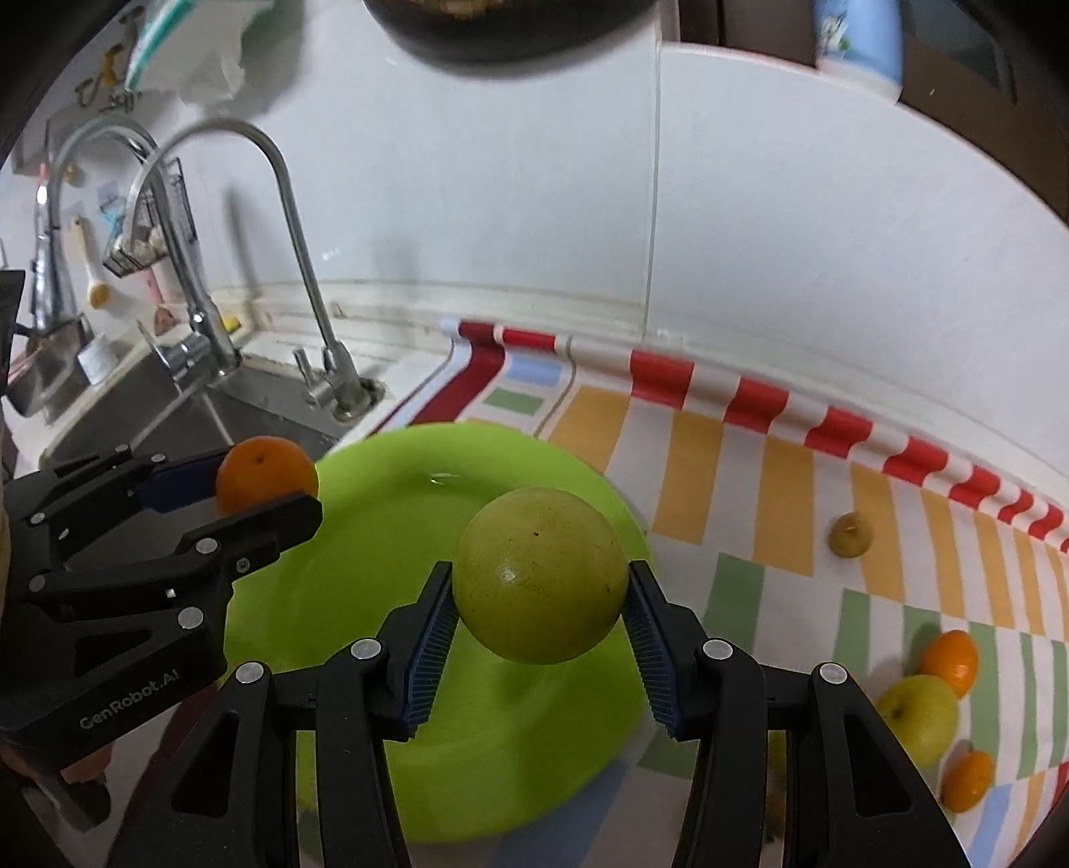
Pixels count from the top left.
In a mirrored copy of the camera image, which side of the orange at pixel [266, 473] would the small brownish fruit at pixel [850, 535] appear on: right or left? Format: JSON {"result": "left"}
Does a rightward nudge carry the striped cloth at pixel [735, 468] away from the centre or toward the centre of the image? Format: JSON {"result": "away from the centre"}
